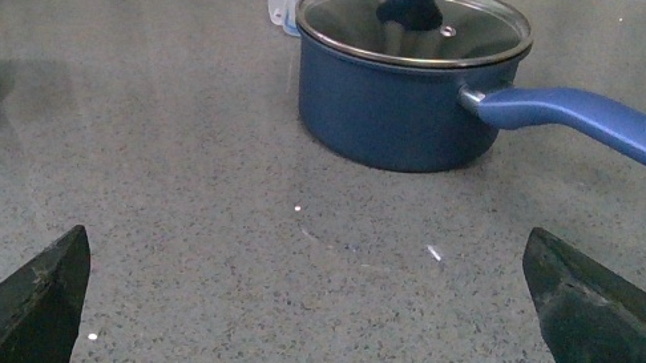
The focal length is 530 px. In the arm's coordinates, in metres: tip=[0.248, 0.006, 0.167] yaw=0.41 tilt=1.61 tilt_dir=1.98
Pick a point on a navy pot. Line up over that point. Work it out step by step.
Navy pot: pixel (412, 96)
Where the gripper would land: below the picture
Error right in the picture ≈ 0.094 m
Error up in the picture ≈ 0.234 m
Picture right, in the arm's axes = (cos(yaw), sin(yaw)) = (cos(0.41), sin(0.41)) = (0.917, 0.399)
Picture up, in the arm's axes = (-sin(yaw), cos(yaw)) = (-0.399, 0.917)
Move = error right × picture right + error up × picture up = 0.094 × (0.917, 0.399) + 0.234 × (-0.399, 0.917) = (-0.007, 0.252) m
New position = tip + move = (0.248, 0.006) + (-0.007, 0.252) = (0.241, 0.258) m
Length of the move = √((-0.007)² + 0.252²) = 0.252 m
Lined up before moving (within 0.02 m)? 0.252 ≥ 0.02, so no
